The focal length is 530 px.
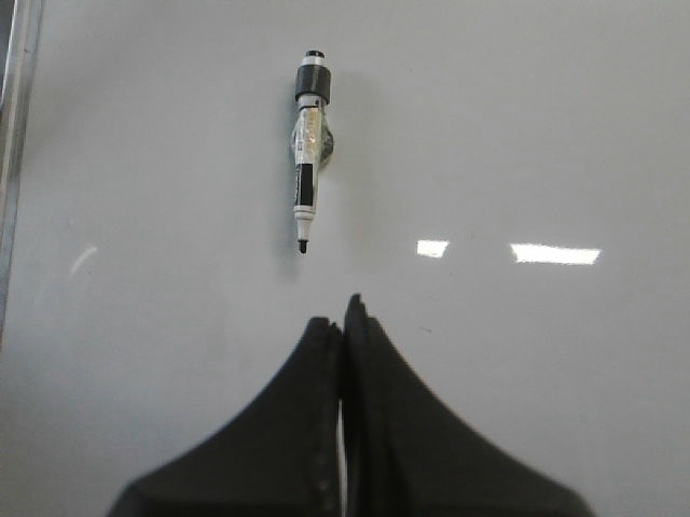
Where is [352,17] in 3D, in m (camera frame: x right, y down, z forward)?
(0.004, -0.157, 0.384)

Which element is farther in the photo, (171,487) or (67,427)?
(67,427)

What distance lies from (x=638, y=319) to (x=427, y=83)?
0.690 feet

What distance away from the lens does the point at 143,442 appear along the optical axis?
1.183ft

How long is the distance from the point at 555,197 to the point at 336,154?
0.152 metres

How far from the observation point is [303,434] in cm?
7.2

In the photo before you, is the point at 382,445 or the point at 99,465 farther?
the point at 99,465

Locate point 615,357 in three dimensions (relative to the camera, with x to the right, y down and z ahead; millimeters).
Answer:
(173, 79, 343)

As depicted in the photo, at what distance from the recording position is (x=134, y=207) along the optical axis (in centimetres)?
37.8

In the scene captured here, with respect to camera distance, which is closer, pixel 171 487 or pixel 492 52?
pixel 171 487

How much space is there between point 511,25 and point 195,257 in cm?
27.5

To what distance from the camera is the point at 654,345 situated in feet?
1.121

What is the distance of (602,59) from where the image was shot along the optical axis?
366 mm

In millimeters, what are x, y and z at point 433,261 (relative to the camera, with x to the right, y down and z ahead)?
(60, 18, 359)

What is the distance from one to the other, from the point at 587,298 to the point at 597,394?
0.200ft

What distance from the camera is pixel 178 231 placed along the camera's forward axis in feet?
1.225

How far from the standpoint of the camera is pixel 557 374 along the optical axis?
34.5 cm

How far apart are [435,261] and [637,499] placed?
194mm

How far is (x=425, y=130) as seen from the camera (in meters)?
0.370

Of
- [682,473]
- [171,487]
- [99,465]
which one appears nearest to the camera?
[171,487]

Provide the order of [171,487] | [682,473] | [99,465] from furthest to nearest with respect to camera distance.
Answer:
[99,465], [682,473], [171,487]

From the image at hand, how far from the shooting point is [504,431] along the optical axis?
1.127ft

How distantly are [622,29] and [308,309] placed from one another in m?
0.290
